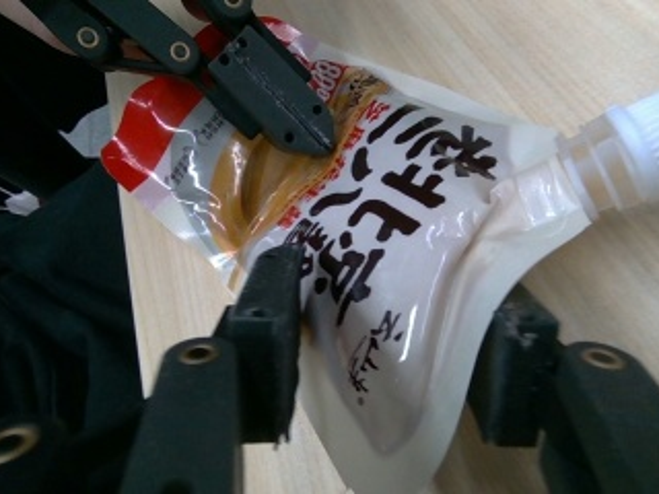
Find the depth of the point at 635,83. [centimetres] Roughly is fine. 11
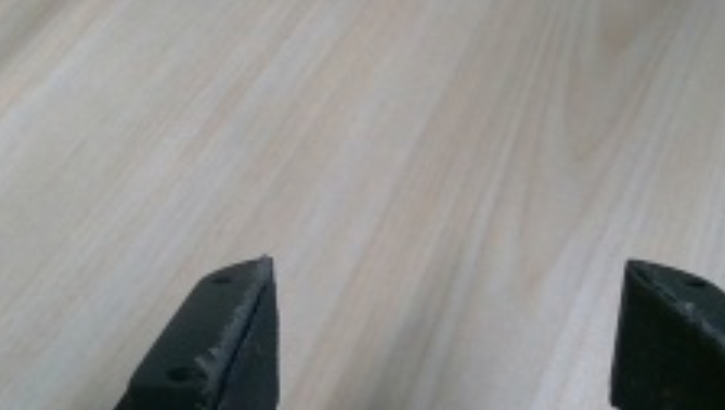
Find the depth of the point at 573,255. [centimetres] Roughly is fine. 17
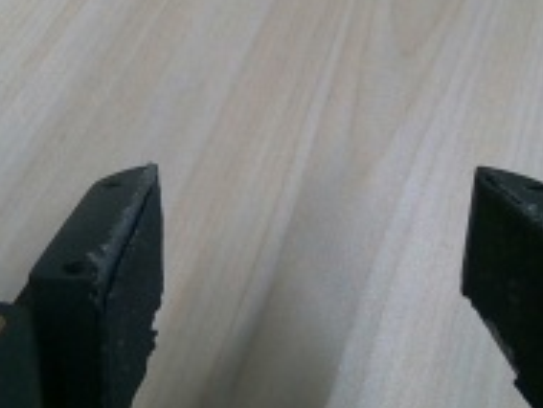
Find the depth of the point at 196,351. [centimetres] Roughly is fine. 13
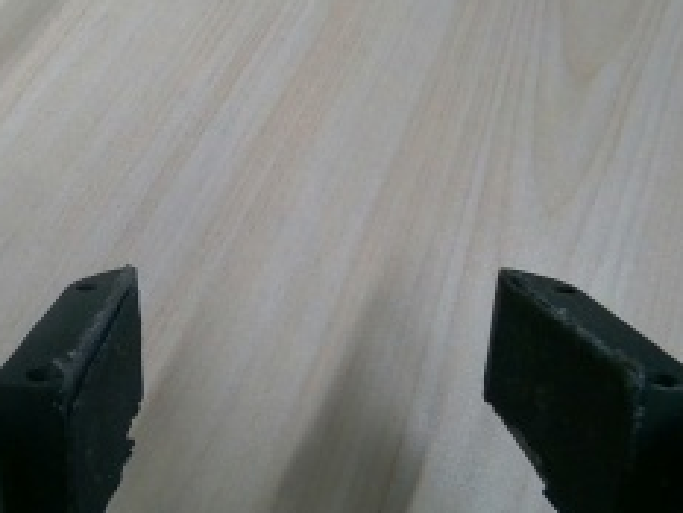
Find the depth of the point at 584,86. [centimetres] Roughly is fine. 18
